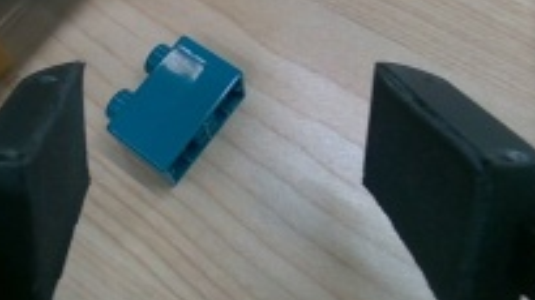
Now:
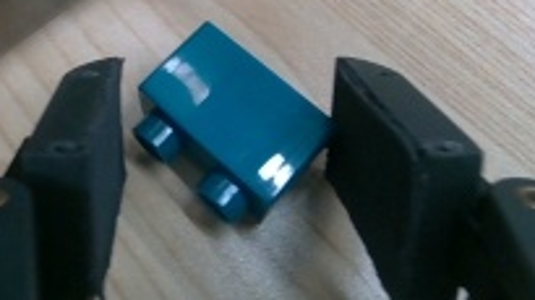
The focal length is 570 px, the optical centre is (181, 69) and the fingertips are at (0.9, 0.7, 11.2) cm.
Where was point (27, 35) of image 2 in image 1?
[42, 42]
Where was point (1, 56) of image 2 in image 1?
[27, 61]
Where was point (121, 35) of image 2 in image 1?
[110, 27]
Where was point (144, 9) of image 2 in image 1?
[122, 5]
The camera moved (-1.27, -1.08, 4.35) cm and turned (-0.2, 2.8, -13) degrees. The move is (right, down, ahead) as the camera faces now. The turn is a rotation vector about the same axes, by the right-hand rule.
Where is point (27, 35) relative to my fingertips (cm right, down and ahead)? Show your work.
Same point in image 1: (42, 42)
Lens distortion: small
Corrected for the turn = (42, 42) rotated by (0.2, -2.8, 13) degrees = (22, 6)
Disparity in y = 6 - 35 = -29 px
Pixels from centre = 6 - 69 = -63 px
Depth = (focal length × move down - pixels from centre × move ahead) / disparity = (570 × (-1.08) - (-63) × 4.35) / (-29) = (-615.6 - (-274.05)) / (-29) = -341.55 / (-29) = 11.8 cm
Right of the camera = (x - centre x) × depth / focal length = (27 - 181) × 11.8 / 570 = -3.2 cm
Down from the camera = (y - centre y) × depth / focal length = (35 - 69) × 11.8 / 570 = -0.7 cm
From the fingertips = (right, down, depth) - fingertips = (-3.2, -0.7, 11.8) - (0.9, 0.7, 11.2) = (-4.1, -1.4, 0.6) cm
Is that point where the fingertips would close? maybe
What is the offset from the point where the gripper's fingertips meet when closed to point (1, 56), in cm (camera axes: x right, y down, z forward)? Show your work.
Same point in image 1: (27, 61)
Lens distortion: small
Corrected for the turn = (27, 61) rotated by (0.2, -2.8, 13) degrees = (3, 21)
Disparity in y = 21 - 56 = -35 px
Pixels from centre = 21 - 69 = -48 px
Depth = (focal length × move down - pixels from centre × move ahead) / disparity = (570 × (-1.08) - (-48) × 4.35) / (-35) = (-615.6 - (-208.8)) / (-35) = -406.8 / (-35) = 11.6 cm
Right of the camera = (x - centre x) × depth / focal length = (1 - 181) × 11.6 / 570 = -3.7 cm
Down from the camera = (y - centre y) × depth / focal length = (56 - 69) × 11.6 / 570 = -0.3 cm
From the fingertips = (right, down, depth) - fingertips = (-3.7, -0.3, 11.6) - (0.9, 0.7, 11.2) = (-4.6, -1.0, 0.4) cm
Is that point where the fingertips would close? maybe
